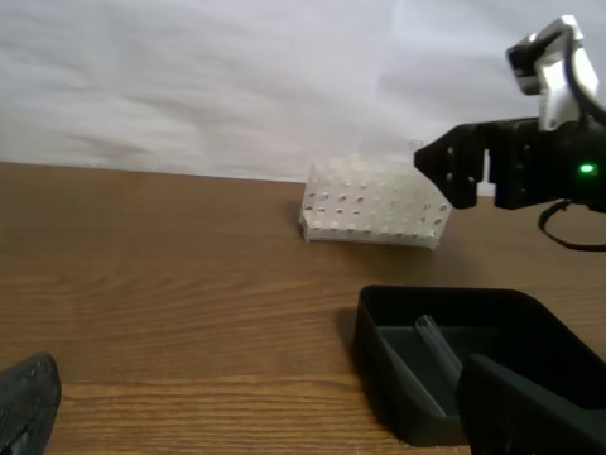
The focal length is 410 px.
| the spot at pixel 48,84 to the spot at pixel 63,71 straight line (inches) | 1.1 |
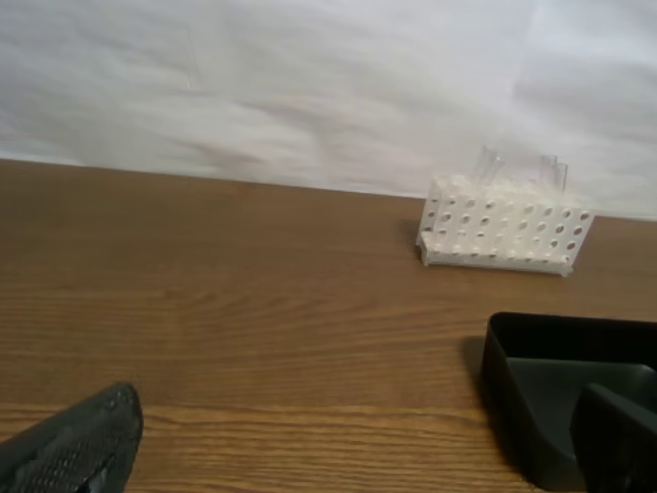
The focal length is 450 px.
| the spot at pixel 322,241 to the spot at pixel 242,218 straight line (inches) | 4.1 |
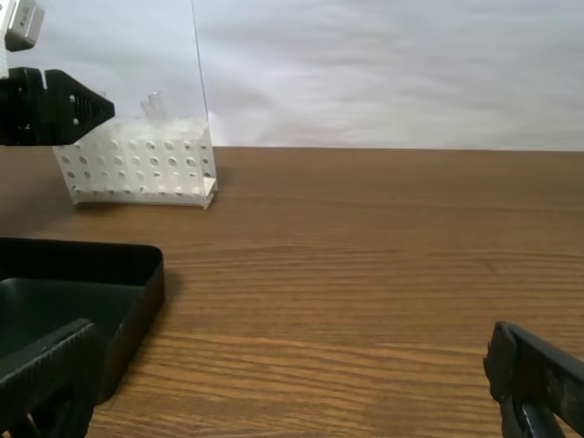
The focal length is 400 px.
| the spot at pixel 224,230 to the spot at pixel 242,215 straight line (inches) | 1.3 |
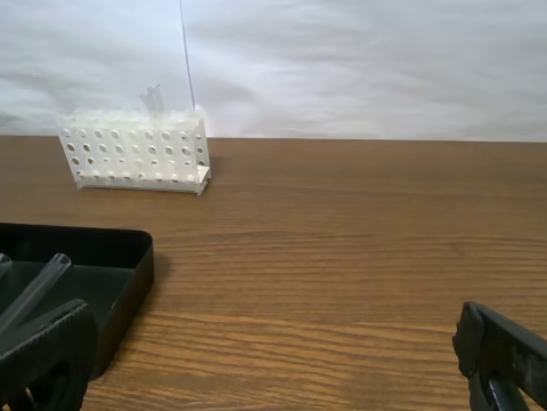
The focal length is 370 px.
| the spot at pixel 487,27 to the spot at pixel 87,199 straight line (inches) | 23.2 |
